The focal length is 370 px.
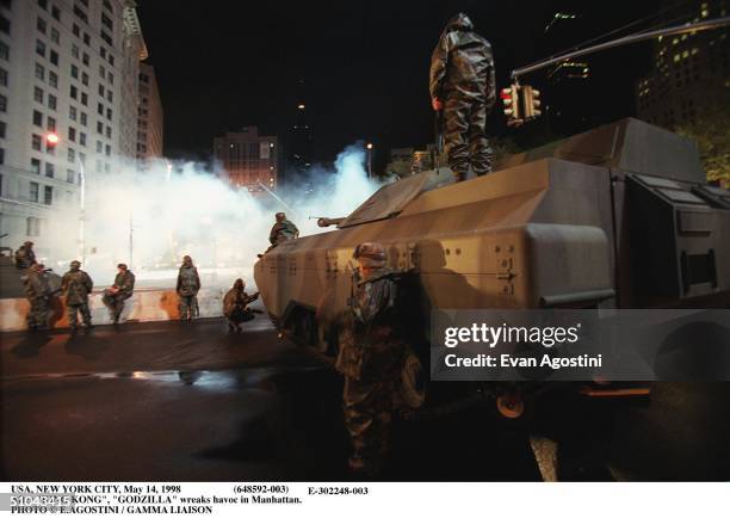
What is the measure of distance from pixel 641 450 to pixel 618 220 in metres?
1.59

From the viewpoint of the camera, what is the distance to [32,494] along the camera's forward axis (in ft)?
7.22

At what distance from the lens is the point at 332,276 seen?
3.57 m

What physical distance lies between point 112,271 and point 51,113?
70.0 feet

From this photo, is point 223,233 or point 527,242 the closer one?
point 527,242

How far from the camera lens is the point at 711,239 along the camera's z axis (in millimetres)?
2379

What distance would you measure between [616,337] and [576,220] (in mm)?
732

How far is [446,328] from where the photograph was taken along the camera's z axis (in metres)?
2.24

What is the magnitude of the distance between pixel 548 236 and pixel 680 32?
5413 millimetres

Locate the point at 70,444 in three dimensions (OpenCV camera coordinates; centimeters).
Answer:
(-223, 140, 283)

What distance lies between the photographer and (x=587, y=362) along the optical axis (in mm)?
2061

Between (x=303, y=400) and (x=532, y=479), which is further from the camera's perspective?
(x=303, y=400)

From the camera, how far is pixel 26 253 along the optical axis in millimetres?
9484

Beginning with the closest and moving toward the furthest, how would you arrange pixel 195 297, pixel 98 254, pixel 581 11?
pixel 195 297 < pixel 581 11 < pixel 98 254

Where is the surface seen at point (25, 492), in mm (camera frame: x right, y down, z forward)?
(-1994, 1370, 2197)

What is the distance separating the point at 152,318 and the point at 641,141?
1009cm

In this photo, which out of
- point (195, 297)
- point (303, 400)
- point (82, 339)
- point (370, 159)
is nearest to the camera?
point (303, 400)

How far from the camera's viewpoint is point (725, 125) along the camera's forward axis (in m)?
12.1

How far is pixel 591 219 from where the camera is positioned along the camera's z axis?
214 centimetres

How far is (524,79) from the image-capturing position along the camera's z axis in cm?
2084

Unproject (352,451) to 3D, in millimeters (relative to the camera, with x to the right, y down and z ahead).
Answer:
(-88, 1354, 2629)

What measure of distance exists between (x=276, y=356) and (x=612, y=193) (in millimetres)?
4679

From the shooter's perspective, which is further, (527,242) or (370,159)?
(370,159)
